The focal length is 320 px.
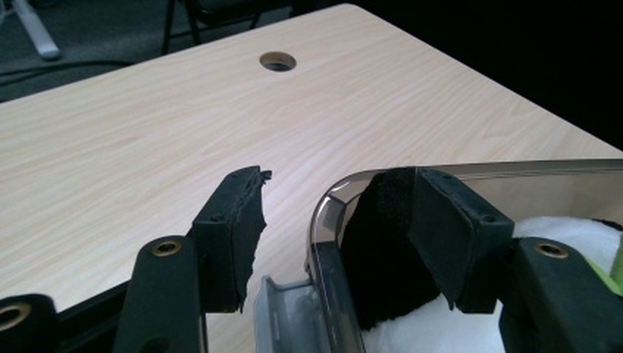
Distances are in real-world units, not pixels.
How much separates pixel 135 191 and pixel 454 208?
0.876ft

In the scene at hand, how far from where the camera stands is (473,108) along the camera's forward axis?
425 millimetres

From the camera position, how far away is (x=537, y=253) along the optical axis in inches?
2.59

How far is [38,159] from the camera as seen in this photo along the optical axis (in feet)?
0.911

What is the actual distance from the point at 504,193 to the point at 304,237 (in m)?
0.150

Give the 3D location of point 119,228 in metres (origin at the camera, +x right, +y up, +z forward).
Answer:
(-0.150, -0.041, 0.248)

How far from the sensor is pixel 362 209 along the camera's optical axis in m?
0.154

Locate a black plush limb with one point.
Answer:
(375, 243)

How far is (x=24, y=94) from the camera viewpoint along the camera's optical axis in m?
1.196

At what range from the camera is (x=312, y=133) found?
1.144 ft

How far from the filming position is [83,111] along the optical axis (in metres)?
0.322

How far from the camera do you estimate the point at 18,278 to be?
0.215 meters

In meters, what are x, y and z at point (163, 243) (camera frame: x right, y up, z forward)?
(-0.033, -0.015, 0.070)

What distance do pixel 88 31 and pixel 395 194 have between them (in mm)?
1894

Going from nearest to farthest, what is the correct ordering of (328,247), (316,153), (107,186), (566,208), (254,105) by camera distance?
(328,247) → (566,208) → (107,186) → (316,153) → (254,105)

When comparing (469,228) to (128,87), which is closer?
(469,228)

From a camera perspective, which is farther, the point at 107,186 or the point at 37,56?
the point at 37,56

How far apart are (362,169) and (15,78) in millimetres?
1566
